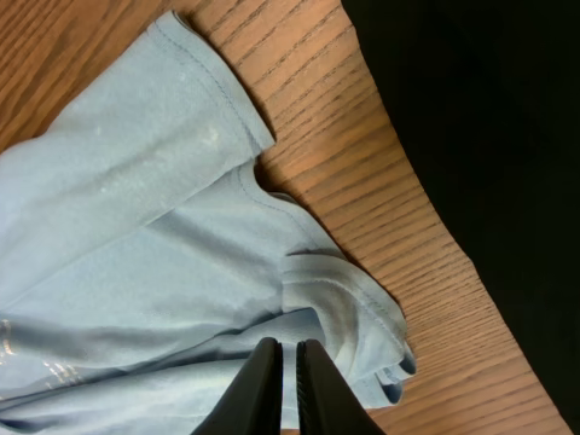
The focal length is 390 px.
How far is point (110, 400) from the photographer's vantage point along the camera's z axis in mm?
282

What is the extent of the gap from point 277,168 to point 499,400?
0.666 feet

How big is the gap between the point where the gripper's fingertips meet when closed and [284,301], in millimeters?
135

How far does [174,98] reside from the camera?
0.623 feet

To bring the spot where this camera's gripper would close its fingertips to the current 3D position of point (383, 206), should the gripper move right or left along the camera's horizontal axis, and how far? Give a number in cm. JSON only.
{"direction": "right", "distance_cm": 4.9}

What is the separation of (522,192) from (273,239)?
12.7cm

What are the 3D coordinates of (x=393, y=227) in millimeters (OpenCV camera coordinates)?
(55, 5, 209)

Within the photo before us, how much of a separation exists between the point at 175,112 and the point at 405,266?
146 millimetres

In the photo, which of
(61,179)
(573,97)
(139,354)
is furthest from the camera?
(139,354)

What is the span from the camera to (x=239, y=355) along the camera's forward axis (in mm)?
254

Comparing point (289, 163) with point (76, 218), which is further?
point (76, 218)

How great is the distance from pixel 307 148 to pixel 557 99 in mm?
110

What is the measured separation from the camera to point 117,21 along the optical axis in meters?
0.18

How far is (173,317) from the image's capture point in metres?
0.25

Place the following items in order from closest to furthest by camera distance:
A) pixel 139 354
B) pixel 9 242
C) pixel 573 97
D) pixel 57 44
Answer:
pixel 573 97 < pixel 57 44 < pixel 9 242 < pixel 139 354

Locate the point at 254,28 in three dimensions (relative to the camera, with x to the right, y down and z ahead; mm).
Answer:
(-16, -86, 177)

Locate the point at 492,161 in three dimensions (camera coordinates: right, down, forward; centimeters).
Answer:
(9.4, -2.6, 18.1)

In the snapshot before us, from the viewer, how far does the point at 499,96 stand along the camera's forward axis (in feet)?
0.55

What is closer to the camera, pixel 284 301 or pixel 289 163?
pixel 289 163

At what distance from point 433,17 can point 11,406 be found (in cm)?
40.5

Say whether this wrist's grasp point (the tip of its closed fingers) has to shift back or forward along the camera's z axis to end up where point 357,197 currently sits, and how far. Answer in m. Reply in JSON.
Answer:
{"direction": "forward", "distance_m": 0.110}

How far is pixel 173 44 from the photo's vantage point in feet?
0.59

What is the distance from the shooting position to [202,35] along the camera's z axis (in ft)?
0.60

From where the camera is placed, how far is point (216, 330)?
0.26 metres

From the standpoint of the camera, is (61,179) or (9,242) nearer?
(61,179)

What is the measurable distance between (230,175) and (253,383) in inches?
5.86

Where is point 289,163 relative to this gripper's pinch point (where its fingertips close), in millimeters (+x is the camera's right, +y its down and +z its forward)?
(0, -62, 107)
